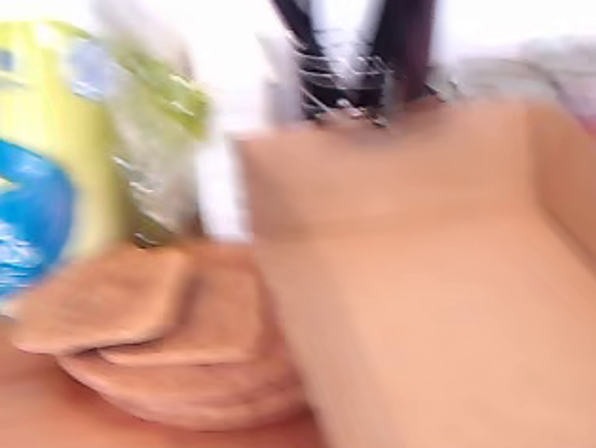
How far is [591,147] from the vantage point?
47.6 cm

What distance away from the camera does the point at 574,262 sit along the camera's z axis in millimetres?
475

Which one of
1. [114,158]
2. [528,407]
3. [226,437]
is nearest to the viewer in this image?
[528,407]

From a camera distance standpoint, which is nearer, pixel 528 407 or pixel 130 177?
pixel 528 407

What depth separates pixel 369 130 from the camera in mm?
521

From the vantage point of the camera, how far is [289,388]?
0.517 meters

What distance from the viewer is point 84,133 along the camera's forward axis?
0.570m

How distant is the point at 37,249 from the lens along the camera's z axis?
60.1cm

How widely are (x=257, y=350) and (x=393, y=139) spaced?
0.158 m

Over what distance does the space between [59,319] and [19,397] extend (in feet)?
0.208

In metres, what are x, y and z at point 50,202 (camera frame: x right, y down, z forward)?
(-0.167, -0.014, 0.582)

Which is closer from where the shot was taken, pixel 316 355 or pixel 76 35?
pixel 316 355

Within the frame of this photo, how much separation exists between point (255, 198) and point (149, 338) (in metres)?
0.124

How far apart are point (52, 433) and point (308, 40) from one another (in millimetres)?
310

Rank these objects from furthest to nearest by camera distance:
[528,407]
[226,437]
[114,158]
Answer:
[114,158]
[226,437]
[528,407]

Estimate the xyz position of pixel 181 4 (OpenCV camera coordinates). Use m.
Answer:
(-0.085, -0.158, 0.642)

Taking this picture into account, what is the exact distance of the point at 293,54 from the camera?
2.030ft

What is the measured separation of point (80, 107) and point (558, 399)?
0.338 meters

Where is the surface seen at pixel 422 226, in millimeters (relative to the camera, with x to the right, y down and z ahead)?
(73, 2, 507)

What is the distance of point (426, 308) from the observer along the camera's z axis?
44.9 cm

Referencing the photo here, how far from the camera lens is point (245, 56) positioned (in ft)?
2.190

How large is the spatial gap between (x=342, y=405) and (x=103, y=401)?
18.9 cm
